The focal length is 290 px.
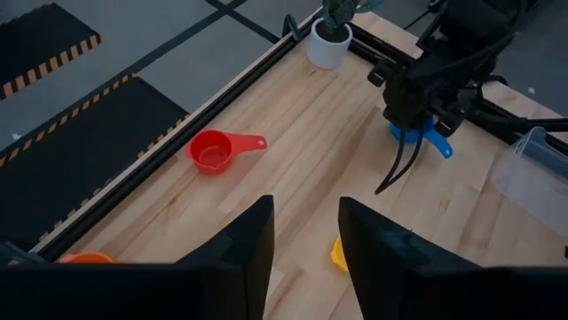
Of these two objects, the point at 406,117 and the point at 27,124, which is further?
the point at 27,124

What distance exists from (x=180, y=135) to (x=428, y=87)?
425 mm

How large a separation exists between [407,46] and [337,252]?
58.4 cm

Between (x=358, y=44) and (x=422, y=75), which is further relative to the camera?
(x=358, y=44)

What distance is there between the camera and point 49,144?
54.54 inches

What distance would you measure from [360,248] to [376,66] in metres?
0.491

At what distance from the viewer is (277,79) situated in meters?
0.653

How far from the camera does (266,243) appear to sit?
0.082m

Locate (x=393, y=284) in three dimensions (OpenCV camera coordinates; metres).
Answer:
(0.025, 0.028, 0.067)

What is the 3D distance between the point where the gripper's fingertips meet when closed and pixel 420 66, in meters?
0.352

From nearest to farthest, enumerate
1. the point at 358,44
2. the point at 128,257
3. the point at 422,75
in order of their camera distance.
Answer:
1. the point at 422,75
2. the point at 128,257
3. the point at 358,44

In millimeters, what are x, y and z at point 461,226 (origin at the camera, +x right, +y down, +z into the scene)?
(335, 121, 545)

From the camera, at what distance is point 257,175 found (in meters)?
0.539

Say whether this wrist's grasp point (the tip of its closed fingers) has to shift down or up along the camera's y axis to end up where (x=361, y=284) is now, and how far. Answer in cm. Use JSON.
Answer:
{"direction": "down", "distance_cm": 1.7}

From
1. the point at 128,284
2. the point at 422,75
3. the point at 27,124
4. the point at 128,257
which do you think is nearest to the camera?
the point at 128,284

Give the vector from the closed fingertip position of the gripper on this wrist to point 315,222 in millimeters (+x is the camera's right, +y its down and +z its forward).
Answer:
(43, 87, 403)

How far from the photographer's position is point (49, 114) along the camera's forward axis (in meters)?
1.456

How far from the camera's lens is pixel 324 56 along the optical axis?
658 mm

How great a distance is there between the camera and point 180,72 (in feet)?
5.564

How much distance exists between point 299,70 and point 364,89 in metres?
0.159

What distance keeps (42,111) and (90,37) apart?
551 mm

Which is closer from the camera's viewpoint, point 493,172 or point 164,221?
point 164,221

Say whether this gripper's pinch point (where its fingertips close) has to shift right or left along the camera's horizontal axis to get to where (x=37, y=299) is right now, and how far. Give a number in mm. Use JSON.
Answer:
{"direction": "left", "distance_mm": 41}

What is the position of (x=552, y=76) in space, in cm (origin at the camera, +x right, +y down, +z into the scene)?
(193.0, -62.8, 206.1)

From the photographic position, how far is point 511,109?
702 mm

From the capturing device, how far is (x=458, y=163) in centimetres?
61.2

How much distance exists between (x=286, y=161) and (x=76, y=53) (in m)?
1.741
